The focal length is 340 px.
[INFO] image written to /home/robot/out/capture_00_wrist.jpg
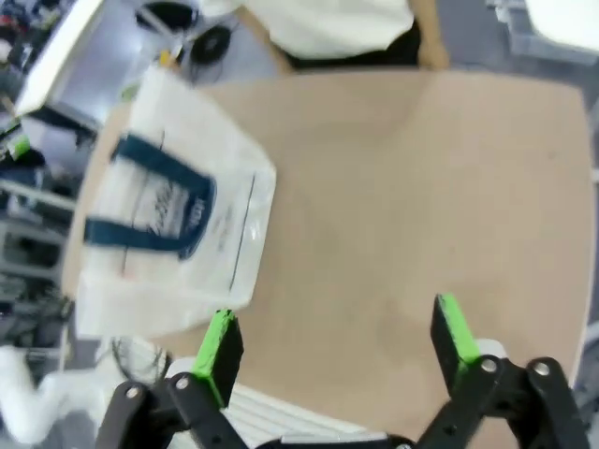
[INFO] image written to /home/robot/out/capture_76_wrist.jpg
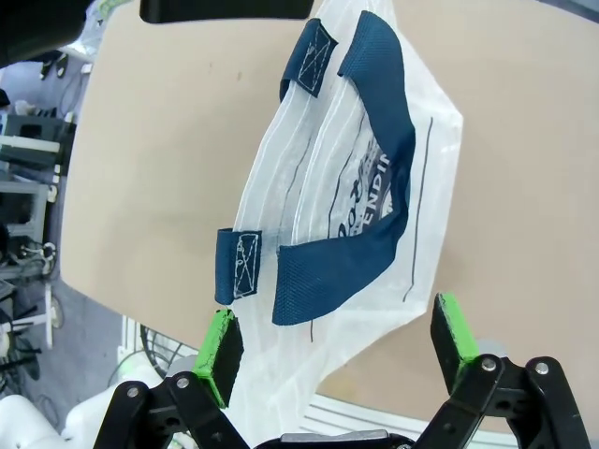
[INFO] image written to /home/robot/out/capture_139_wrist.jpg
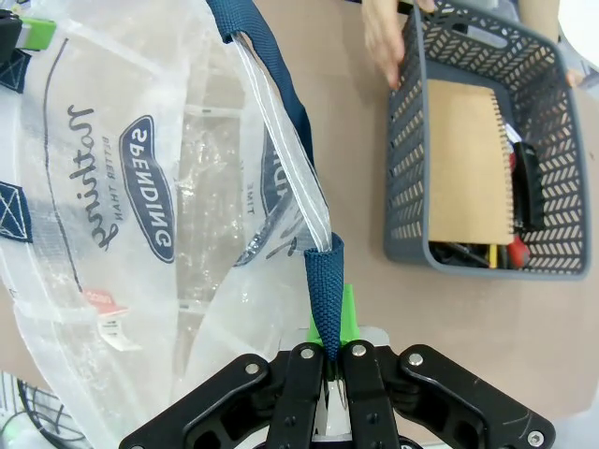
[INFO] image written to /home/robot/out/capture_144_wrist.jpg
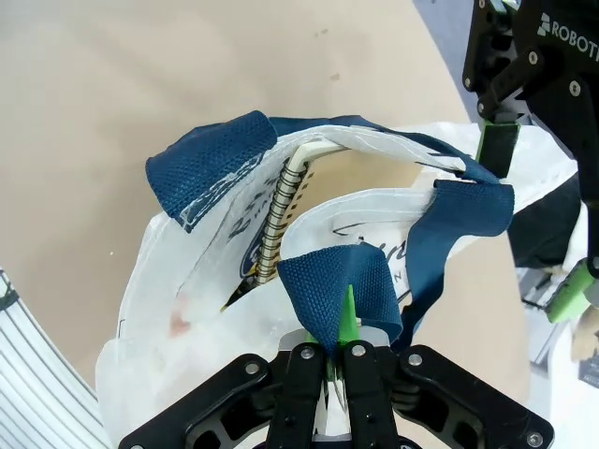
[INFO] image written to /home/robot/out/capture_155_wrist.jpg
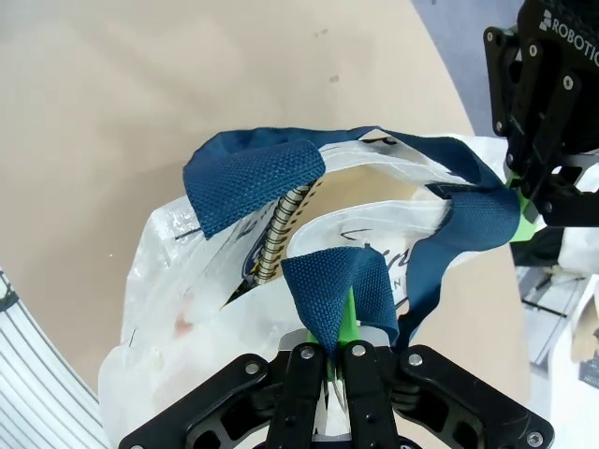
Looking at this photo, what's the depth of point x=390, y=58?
about 42.1 centimetres
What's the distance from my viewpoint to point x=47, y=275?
about 25.5 centimetres
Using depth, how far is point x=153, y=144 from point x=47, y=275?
about 16.5 centimetres
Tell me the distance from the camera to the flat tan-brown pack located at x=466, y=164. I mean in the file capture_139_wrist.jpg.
about 33.8 centimetres
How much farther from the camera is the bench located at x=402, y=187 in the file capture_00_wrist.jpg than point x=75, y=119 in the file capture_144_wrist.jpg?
22.5 centimetres
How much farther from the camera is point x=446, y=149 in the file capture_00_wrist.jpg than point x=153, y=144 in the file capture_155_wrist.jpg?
17.9 centimetres
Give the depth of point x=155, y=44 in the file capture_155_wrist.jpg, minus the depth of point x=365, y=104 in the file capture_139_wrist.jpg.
-11.5 centimetres
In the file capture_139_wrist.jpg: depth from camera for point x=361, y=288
about 36.8 centimetres
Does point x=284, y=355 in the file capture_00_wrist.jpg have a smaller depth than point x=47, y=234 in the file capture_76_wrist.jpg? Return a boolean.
true
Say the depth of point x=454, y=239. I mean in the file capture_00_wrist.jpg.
about 43.5 centimetres
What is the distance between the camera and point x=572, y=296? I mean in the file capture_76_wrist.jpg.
about 31.6 centimetres
